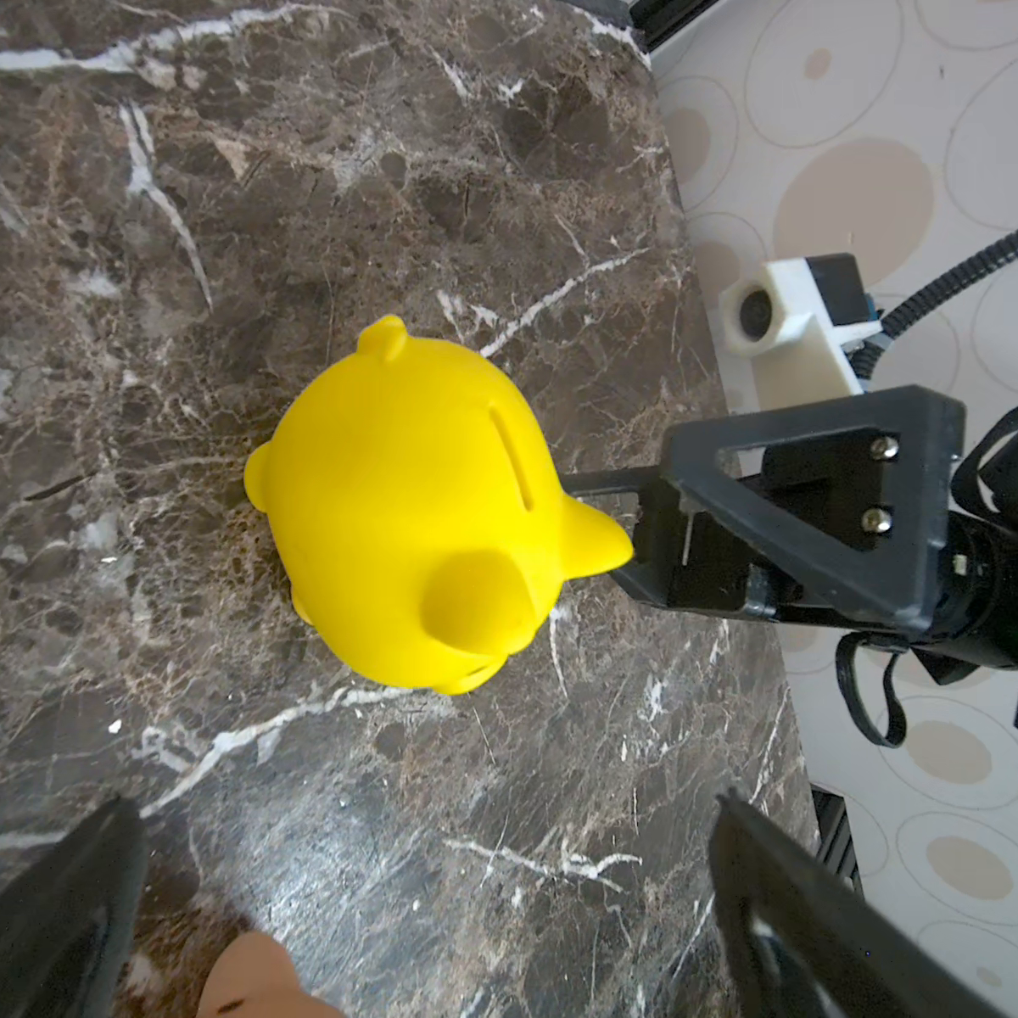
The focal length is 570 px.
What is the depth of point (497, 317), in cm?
32.3
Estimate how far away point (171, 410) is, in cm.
20.9
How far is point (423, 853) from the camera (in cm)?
26.2
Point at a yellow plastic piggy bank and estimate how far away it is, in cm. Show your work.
Position in the image: (430, 528)
Endpoints: (308, 385), (528, 644)
Apparent size = √((528 − 308)² + (644 − 385)²) = 340 px
True size ≈ 10.1 cm
Distance = focal length × true size / apparent size = 570 × 10.1 / 340 = 16.9 cm
